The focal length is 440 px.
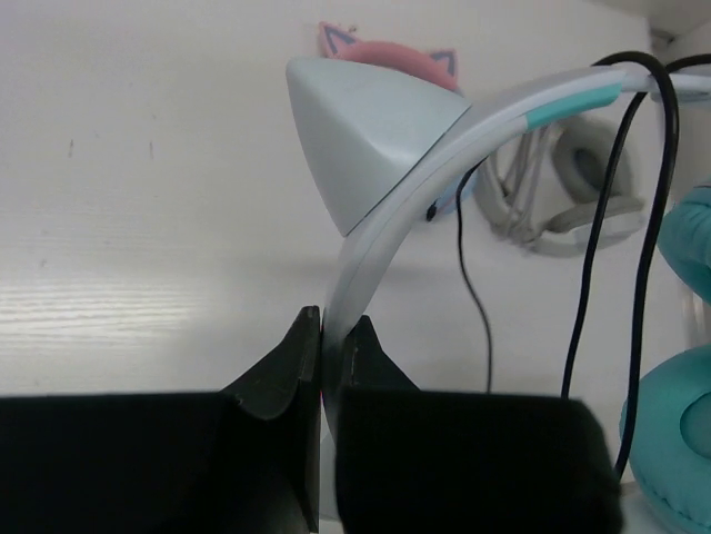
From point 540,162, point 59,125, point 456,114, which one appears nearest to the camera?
point 456,114

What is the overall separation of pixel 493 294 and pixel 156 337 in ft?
1.204

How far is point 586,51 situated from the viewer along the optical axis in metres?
0.636

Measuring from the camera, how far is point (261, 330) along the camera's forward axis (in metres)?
0.415

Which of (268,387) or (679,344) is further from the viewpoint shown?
(679,344)

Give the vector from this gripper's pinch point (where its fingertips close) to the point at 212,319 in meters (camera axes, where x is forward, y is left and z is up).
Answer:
(0.250, 0.125, -0.028)

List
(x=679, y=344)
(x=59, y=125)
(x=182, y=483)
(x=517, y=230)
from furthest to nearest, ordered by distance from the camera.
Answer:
(x=679, y=344) > (x=517, y=230) > (x=59, y=125) > (x=182, y=483)

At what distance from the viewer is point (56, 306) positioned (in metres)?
0.356

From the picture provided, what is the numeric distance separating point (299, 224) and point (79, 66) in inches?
9.43

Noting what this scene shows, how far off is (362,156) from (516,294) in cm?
46.8

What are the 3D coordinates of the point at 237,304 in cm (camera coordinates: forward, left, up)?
(40.9, 11.1, -3.1)

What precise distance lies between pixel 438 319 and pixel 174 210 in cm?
29.3

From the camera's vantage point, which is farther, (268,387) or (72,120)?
(72,120)

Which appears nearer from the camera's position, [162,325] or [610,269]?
[162,325]

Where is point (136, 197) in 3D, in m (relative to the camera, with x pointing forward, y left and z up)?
(0.388, 0.196, 0.066)

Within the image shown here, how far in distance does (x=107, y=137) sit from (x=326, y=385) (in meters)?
0.378

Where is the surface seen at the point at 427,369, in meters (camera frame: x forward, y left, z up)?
(0.473, -0.078, -0.107)

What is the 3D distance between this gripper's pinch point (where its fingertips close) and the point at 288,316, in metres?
0.284

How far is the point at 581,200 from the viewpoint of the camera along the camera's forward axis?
56.0cm

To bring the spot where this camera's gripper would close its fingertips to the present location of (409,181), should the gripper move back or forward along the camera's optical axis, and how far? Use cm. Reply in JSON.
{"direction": "back", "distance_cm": 4.3}

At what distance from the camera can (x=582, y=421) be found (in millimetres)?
33

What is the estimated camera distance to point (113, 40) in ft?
1.305

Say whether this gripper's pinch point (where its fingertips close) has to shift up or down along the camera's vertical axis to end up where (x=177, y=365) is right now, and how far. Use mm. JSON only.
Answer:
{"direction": "down", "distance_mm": 67}

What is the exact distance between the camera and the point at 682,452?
0.491ft

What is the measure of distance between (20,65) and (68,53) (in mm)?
38

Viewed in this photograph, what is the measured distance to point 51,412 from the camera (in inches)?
1.33

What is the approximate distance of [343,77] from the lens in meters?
0.112
